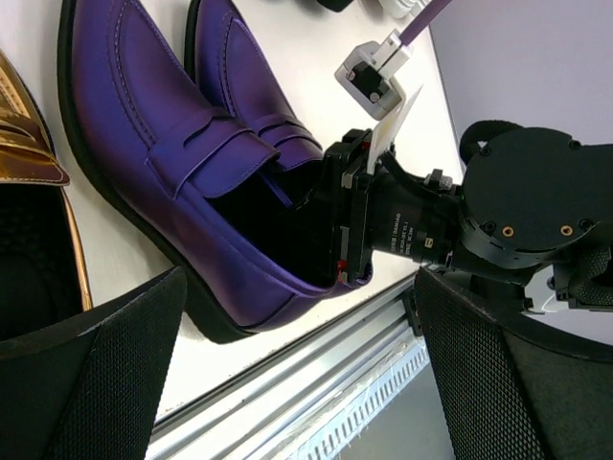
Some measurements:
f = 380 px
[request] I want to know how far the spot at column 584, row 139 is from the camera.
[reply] 673mm.
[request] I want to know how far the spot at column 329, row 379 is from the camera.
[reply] 419mm.
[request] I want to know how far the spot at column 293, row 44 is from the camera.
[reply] 451mm.
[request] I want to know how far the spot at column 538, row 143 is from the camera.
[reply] 173mm.
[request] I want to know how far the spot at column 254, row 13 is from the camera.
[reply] 414mm.
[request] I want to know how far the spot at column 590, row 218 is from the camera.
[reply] 163mm.
